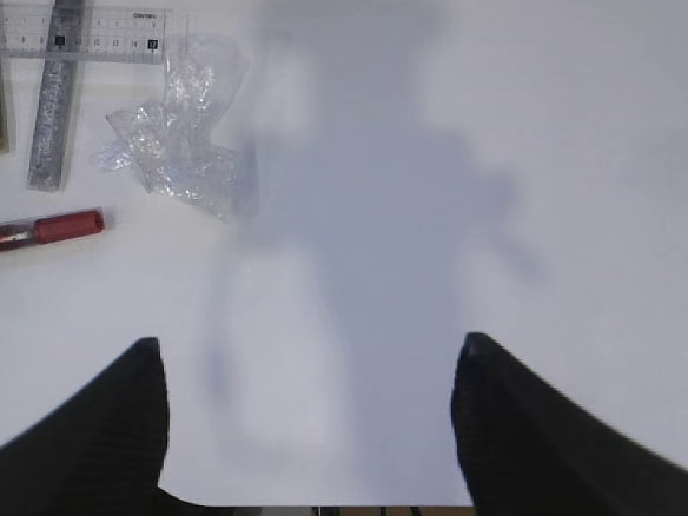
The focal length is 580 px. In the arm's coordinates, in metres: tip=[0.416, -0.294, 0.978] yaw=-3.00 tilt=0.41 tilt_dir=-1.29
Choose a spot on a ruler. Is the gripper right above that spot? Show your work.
Ruler: at (120, 34)
Where the gripper would land: (323, 267)
Error right in the image ≈ -0.113 m
Error up in the image ≈ 0.129 m
Image right, in the arm's axes = (cos(yaw), sin(yaw)) = (cos(-3.00), sin(-3.00)) = (-0.990, -0.141)
Image up, in the arm's axes = (-sin(yaw), cos(yaw)) = (0.141, -0.990)
Move = error right · image right + error up · image up = -0.113 · (-0.990, -0.141) + 0.129 · (0.141, -0.990) = (0.130, -0.112) m
Goal = tip + move = (0.416, -0.294) + (0.130, -0.112) = (0.546, -0.406) m
Distance to move = √(0.130² + (-0.112)²) = 0.172 m
Lined up (within 0.02 m)? 0.172 ≥ 0.02, so no
